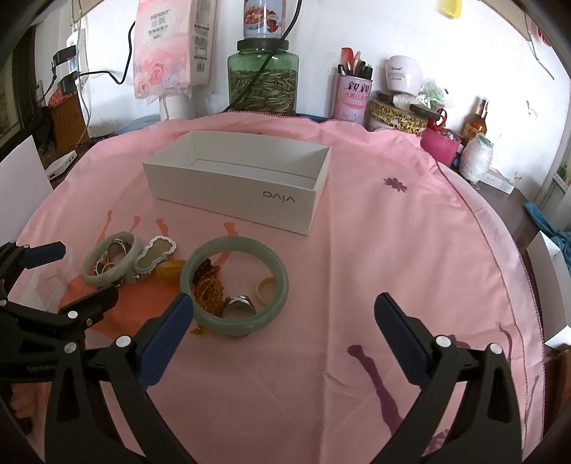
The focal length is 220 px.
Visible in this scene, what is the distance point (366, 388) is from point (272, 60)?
0.390 m

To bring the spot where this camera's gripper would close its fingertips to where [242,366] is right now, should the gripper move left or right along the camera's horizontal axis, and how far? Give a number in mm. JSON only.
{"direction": "left", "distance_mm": 26}

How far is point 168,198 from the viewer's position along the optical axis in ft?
0.702

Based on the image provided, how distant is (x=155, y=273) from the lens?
153mm

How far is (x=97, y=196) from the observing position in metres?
0.225

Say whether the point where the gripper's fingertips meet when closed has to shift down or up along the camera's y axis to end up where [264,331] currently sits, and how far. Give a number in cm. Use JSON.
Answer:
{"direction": "down", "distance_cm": 2.6}

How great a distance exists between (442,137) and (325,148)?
0.261 metres

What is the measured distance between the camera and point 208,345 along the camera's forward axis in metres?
0.121

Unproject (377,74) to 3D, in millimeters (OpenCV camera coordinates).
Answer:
(176, -297, 300)

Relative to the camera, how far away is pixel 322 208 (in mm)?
213

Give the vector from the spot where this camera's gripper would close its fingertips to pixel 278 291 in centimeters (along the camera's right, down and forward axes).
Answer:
(-0.4, -0.1, 0.6)

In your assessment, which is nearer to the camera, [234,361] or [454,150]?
[234,361]

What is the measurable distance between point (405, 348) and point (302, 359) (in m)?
0.069

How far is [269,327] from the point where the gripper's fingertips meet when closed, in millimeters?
26

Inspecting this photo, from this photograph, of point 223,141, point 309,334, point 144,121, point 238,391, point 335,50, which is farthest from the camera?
point 144,121

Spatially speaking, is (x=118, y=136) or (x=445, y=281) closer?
(x=445, y=281)

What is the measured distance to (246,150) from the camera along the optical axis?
243mm

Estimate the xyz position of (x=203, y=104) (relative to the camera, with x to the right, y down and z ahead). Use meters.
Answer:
(-0.172, -0.278, 0.388)

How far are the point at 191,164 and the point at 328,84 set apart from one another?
290 millimetres

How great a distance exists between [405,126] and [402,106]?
4.1 centimetres

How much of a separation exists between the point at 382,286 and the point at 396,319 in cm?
7.9

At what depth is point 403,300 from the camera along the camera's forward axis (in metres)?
0.145

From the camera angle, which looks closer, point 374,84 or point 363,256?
point 363,256

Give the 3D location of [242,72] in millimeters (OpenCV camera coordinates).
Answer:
(-64, -252, 270)

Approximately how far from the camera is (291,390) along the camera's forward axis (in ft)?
0.341

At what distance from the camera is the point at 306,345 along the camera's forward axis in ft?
0.407

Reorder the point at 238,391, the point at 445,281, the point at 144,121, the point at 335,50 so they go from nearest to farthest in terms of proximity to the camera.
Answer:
the point at 238,391 → the point at 445,281 → the point at 335,50 → the point at 144,121
